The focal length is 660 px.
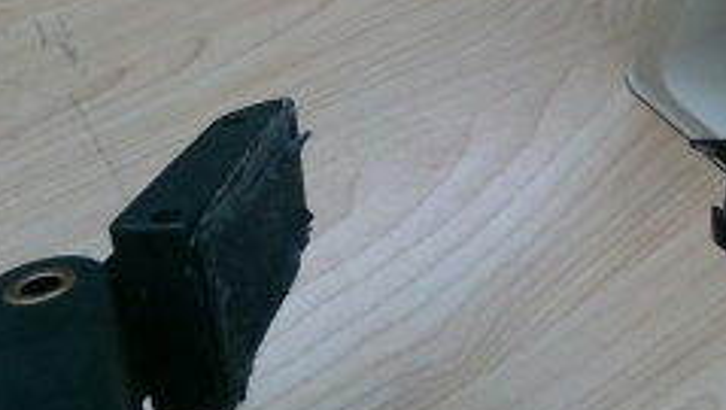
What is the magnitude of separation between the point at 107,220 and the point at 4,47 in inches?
4.04

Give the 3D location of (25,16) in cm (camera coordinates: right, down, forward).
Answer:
(-13.9, -8.0, 29.8)

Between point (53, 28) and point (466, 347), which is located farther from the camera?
point (53, 28)

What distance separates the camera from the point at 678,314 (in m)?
0.209

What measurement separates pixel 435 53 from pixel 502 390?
0.147m

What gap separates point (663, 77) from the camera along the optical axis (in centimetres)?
25.1

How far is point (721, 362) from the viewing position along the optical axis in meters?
0.199

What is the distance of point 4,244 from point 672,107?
0.806 feet

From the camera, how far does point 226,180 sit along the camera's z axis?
0.085 metres

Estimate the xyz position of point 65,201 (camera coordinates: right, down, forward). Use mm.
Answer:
(-99, -2, 244)

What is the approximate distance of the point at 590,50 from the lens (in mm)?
281

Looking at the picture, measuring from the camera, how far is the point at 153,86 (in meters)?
0.274

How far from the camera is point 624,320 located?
20.9 centimetres

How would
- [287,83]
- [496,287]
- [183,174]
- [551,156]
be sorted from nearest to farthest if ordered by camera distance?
[183,174] < [496,287] < [551,156] < [287,83]

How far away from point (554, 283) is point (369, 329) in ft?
0.208

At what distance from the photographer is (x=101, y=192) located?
24.6 centimetres

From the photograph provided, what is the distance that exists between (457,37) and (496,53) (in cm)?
1.9

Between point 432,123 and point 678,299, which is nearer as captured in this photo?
point 678,299

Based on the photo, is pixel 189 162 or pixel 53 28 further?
pixel 53 28

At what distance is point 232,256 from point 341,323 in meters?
0.134

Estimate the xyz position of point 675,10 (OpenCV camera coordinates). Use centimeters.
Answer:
(12.0, -7.5, 23.4)

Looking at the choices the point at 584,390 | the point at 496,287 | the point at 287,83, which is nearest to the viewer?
the point at 584,390

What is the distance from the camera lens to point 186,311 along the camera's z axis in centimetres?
7.9
